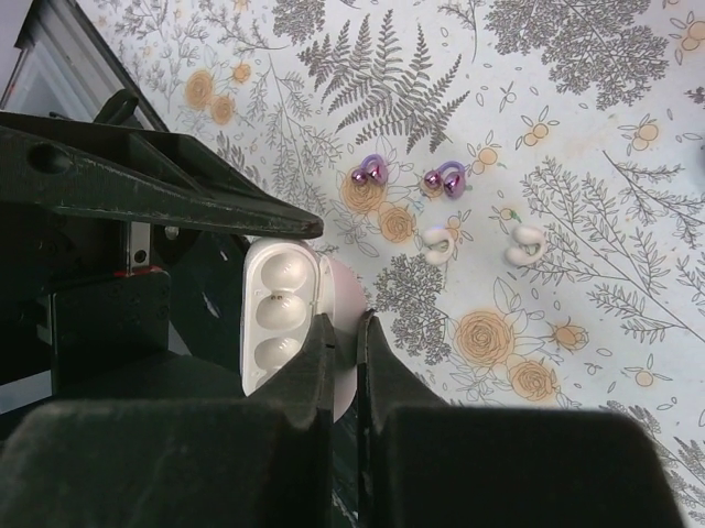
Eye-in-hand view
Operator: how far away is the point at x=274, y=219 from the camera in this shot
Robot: Roughly 5.4 in.
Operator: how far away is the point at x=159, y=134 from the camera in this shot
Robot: Roughly 6.6 in.
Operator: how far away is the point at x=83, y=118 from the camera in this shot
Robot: Roughly 20.7 in.
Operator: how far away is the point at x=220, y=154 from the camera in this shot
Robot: Roughly 16.4 in.
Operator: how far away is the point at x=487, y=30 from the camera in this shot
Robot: Roughly 11.9 in.
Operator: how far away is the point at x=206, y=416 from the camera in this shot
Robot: Roughly 1.3 in.
